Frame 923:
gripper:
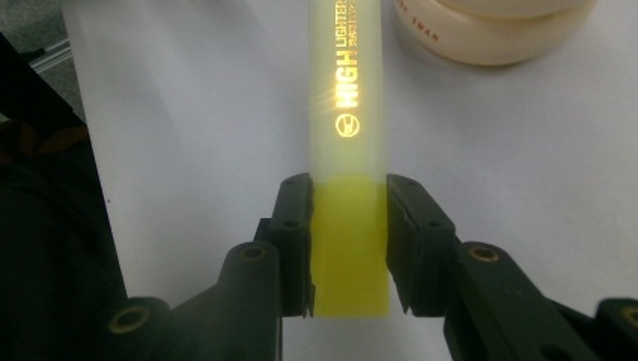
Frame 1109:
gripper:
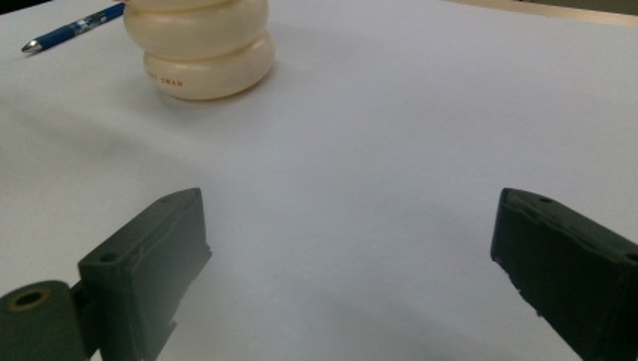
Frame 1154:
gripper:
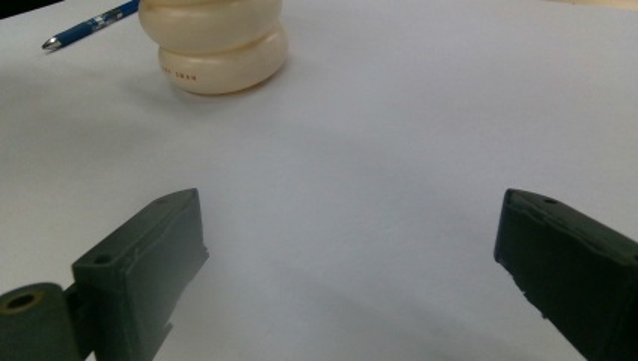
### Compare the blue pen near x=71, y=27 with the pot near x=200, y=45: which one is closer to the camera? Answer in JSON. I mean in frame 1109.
{"result": "pot"}

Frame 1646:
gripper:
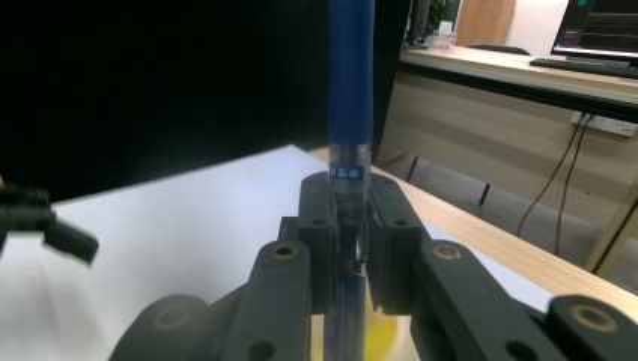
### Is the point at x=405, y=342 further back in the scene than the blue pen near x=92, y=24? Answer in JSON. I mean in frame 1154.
{"result": false}

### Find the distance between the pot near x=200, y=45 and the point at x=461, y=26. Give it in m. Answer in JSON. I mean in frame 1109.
{"result_m": 0.250}

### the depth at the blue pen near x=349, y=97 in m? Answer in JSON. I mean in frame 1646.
{"result_m": 0.080}

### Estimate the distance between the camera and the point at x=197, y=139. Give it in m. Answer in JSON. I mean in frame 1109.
{"result_m": 0.216}

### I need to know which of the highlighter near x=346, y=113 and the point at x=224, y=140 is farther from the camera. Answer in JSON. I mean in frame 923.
{"result": "point at x=224, y=140"}

